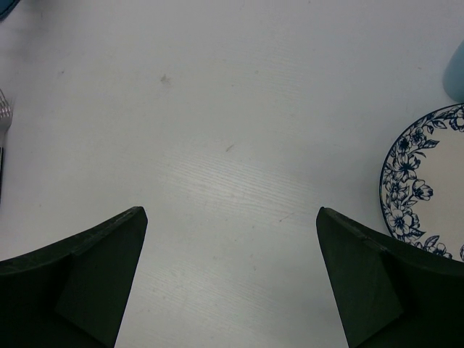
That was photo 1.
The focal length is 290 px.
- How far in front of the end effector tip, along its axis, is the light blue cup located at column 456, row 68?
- Around 216 millimetres.
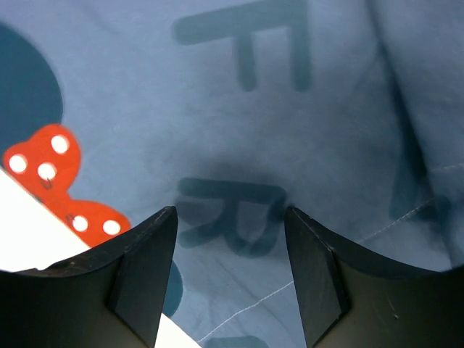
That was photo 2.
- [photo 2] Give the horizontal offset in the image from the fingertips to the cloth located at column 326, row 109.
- Right: 42 millimetres.
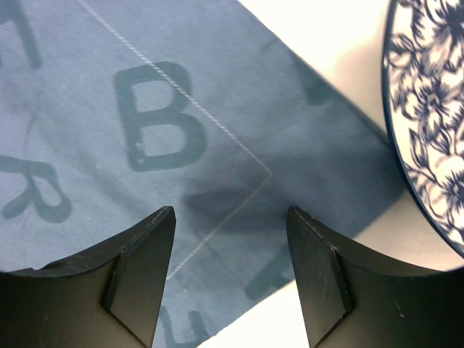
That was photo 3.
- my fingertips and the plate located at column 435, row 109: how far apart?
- Around 100 millimetres.
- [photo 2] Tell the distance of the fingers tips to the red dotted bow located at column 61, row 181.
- Around 95 millimetres.
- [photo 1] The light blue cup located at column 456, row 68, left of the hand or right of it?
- Right.
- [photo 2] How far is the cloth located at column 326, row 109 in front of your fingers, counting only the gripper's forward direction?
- Around 21 millimetres.
